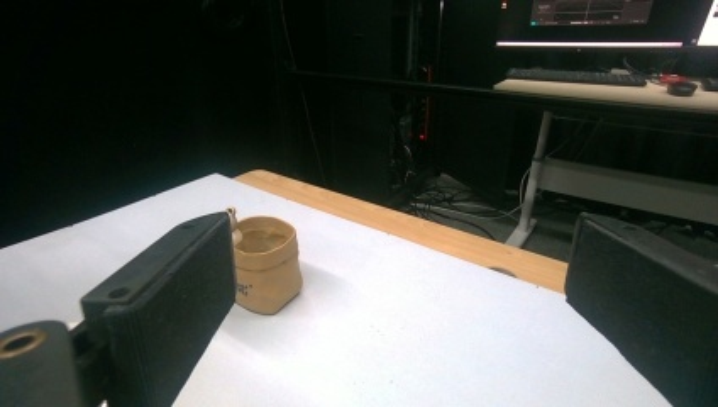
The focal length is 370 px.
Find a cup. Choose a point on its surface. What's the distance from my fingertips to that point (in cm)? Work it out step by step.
Where the fingertips would meet: at (389, 225), depth: about 11.2 cm
Cup: at (266, 262), depth: about 34.8 cm
Forward = object depth - fingertip depth = 34.8 - 11.2 = 23.6 cm
Right of the fingertips: about -9.7 cm
Down from the fingertips: about 4.9 cm
Straight-line distance = sqrt(forward^2 + right^2 + down^2) = sqrt(23.6^2 + (-9.7)^2 + 4.9^2) = 26.0 cm
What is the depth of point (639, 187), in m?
1.472
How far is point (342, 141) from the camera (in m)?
1.693
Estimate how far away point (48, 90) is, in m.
0.985
